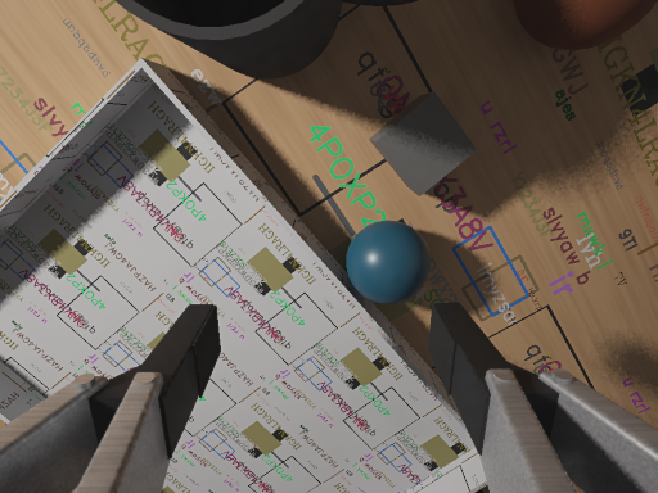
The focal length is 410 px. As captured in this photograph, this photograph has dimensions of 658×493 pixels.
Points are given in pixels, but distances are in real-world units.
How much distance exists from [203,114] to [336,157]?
0.227 feet

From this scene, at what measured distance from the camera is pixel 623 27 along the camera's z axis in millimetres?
161

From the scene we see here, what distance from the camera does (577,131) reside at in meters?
0.213

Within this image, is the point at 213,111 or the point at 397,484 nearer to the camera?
the point at 213,111

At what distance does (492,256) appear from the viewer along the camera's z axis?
23.3cm

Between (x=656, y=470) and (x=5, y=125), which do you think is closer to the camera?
(x=656, y=470)

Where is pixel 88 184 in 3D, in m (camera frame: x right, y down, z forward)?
(-0.127, -0.033, 0.218)

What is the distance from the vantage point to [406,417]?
0.854ft

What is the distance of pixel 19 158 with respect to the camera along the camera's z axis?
0.218 metres

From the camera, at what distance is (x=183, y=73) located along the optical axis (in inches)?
8.09

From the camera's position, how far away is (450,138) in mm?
183

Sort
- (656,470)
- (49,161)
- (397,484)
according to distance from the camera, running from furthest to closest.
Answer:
(397,484), (49,161), (656,470)

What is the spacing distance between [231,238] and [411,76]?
0.126 metres

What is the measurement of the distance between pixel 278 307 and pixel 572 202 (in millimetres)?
173

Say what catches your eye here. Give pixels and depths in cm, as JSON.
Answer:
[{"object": "block", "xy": [423, 143], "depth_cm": 18.3}, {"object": "tray", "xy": [206, 238], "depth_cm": 22.7}, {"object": "ball", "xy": [388, 262], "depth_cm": 19.0}]

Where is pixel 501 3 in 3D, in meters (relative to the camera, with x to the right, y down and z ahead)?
(0.082, -0.116, 0.196)

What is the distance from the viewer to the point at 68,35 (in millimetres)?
201

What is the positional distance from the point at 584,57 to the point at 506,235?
0.095 meters
